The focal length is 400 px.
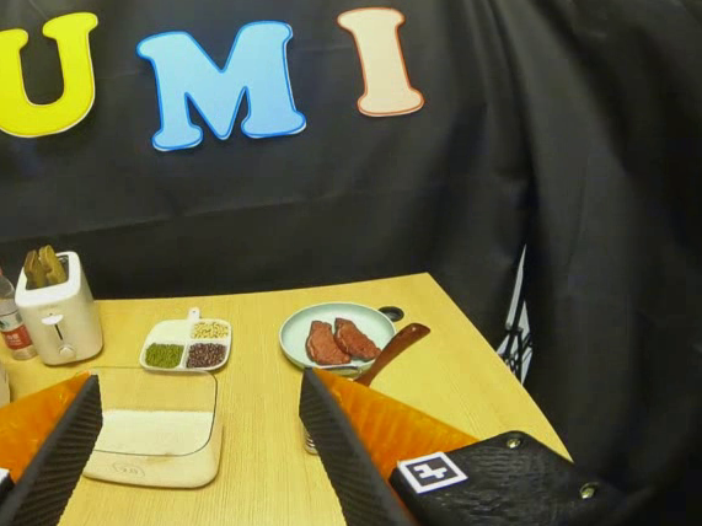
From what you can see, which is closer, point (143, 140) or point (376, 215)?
point (143, 140)

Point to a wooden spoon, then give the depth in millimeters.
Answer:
[391, 348], 441 millimeters

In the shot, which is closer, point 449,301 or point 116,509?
point 116,509

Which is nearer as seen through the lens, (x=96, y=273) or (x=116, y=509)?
(x=116, y=509)

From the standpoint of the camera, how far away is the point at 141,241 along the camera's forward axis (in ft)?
2.613

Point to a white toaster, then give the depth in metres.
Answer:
[59, 305], 0.482 metres

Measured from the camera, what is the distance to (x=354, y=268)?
0.998 m

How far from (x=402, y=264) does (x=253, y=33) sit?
2.364 ft

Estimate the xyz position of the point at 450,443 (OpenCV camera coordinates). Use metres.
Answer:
(0.034, 0.057, 0.101)

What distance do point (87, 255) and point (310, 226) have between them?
0.529m

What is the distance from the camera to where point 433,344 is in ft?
2.241

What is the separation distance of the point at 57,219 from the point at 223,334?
49.2 cm

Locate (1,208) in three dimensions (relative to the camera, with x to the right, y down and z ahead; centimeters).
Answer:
(-77.0, -12.3, 62.6)

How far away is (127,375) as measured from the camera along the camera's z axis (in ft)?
1.782

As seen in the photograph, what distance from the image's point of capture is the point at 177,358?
1.938ft

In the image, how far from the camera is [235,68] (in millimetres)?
724

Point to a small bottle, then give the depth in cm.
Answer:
[6,311], 47.0 cm

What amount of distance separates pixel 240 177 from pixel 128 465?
0.679 meters

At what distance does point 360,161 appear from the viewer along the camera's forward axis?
893mm

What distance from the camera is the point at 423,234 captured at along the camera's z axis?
1.012 metres
